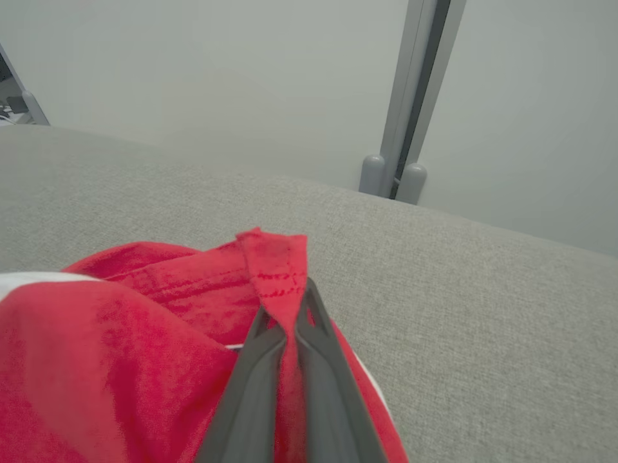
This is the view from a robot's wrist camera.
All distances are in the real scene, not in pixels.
need distance point column 541, row 227 to point column 324, row 29
=> about 471 millimetres
Measure the straight-line distance from point column 479, row 75 to point column 38, row 265.
=> about 544 millimetres
How far is point column 166, row 73 from where the picture was taken?
=> about 645 millimetres
Can you measure point column 534, row 32 to point column 447, row 60?
=> about 99 millimetres
Quick one: point column 534, row 32 or point column 38, row 265, which is farther out from the camera?
=> point column 534, row 32
